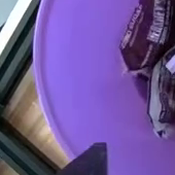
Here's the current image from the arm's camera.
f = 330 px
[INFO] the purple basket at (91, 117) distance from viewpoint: 192 millimeters
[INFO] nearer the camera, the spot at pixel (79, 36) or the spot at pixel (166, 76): the spot at pixel (79, 36)
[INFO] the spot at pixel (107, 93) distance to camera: 214 millimeters
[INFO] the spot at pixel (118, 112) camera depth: 217 millimeters
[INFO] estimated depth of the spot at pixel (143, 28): 224 millimeters
